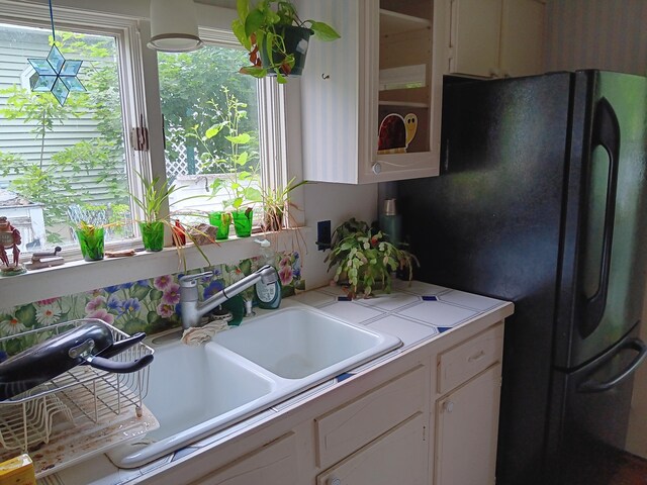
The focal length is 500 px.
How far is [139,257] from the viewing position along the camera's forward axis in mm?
1438

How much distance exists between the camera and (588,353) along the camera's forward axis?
1742 millimetres

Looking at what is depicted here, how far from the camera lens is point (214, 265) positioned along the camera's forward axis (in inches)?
63.9

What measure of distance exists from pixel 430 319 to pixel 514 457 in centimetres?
70

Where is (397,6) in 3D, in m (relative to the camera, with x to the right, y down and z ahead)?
(0.25, -0.78, 1.66)

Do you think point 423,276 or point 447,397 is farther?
point 423,276

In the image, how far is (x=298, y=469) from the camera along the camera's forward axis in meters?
1.14

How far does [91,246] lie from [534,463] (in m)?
1.64

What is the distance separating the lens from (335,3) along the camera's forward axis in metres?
1.55

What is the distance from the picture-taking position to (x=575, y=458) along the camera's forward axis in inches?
70.9

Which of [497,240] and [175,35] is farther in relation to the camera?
[497,240]

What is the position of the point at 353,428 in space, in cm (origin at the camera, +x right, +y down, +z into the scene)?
(8, 47, 126)

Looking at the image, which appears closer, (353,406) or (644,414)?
(353,406)

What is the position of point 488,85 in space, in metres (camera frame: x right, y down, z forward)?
(0.57, -0.54, 1.72)

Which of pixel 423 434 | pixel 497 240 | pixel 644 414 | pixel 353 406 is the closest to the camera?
pixel 353 406

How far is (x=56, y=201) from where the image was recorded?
4.42 ft

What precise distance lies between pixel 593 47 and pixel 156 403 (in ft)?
7.39

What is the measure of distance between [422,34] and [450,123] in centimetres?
33

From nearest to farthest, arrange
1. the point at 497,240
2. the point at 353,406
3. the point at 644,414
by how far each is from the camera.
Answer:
the point at 353,406 < the point at 497,240 < the point at 644,414

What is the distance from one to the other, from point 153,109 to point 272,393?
89 cm

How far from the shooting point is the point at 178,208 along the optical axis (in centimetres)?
160

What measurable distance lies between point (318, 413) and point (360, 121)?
2.89ft

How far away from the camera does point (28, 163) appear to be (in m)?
1.29
